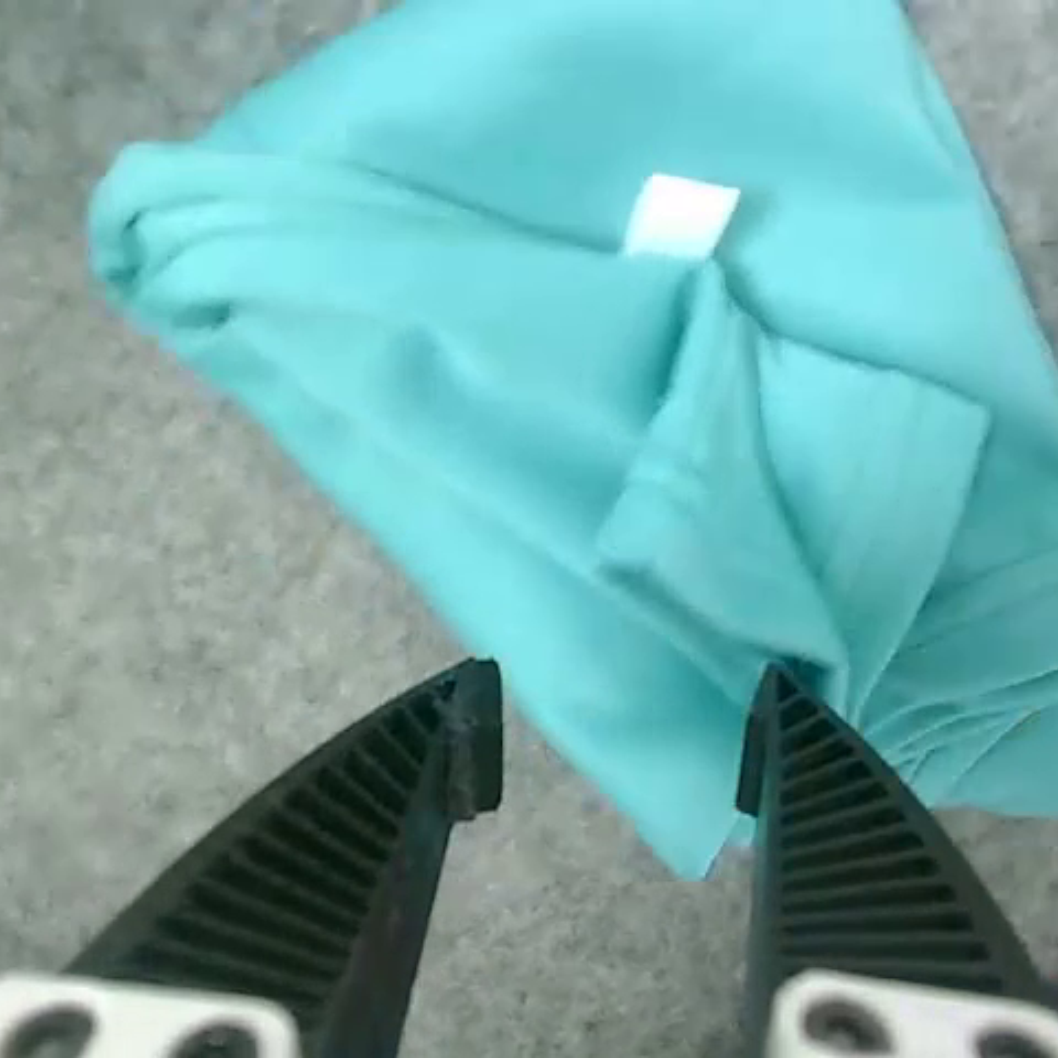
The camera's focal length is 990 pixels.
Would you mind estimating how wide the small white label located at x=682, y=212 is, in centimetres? Somewhere near 1.5 centimetres.
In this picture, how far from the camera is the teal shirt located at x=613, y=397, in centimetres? Depth: 14.9 centimetres.
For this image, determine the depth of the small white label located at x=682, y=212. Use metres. I'd estimate 0.164 metres.
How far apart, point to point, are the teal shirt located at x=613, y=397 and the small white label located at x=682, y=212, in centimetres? I'd say 3.7 centimetres.
